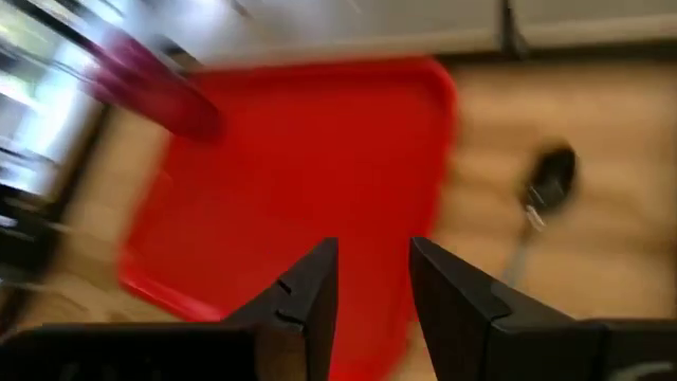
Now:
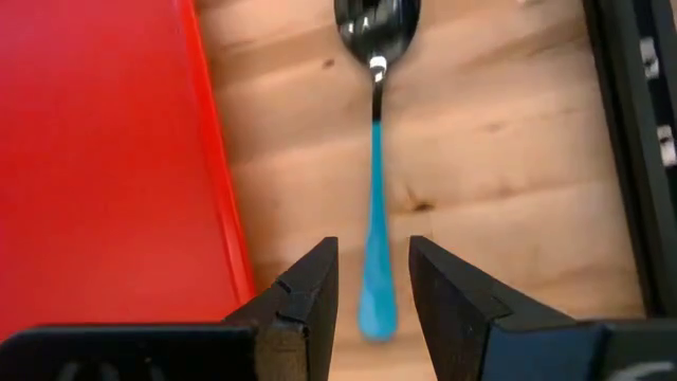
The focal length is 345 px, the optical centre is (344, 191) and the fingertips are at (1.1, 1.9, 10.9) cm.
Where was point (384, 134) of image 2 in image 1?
[525, 256]
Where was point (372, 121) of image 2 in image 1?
[520, 244]
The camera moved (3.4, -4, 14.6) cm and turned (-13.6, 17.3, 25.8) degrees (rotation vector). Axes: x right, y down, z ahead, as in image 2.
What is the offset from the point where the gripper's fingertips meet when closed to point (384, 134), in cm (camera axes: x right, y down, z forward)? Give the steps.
In image 1: (525, 256)
Lens distortion: small, but there's too little parallax to triangulate reliably
Depth ≈ 18.2 cm
Right of the camera = (x - centre x) × depth / focal length = (384 - 344) × 18.2 / 345 = 2.1 cm
Down from the camera = (y - centre y) × depth / focal length = (134 - 191) × 18.2 / 345 = -3.0 cm
Offset = (right, down, depth) - fingertips = (2.1, -3.0, 18.2) - (1.1, 1.9, 10.9) = (1.0, -4.9, 7.3) cm
Would the fingertips close on that exact spot? no
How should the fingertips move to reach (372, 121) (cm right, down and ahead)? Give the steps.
In image 1: (520, 244)
Lens distortion: small
Without the rotation = (520, 244) rotated by (13.6, -17.3, -25.8) degrees = (395, 110)
Shift in x = 395 - 372 = 23 px
Pixels from centre = 395 - 344 = 51 px
Depth = (focal length × move right - pixels from centre × move ahead) / shift = (345 × 3.4 - 51 × 14.6) / 23 = (1173 - 744.6) / 23 = 428.4 / 23 = 18.6 cm
Right of the camera = (x - centre x) × depth / focal length = (372 - 344) × 18.6 / 345 = 1.5 cm
Down from the camera = (y - centre y) × depth / focal length = (121 - 191) × 18.6 / 345 = -3.8 cm
Offset = (right, down, depth) - fingertips = (1.5, -3.8, 18.6) - (1.1, 1.9, 10.9) = (0.4, -5.7, 7.7) cm
Would the fingertips close on that exact spot? no
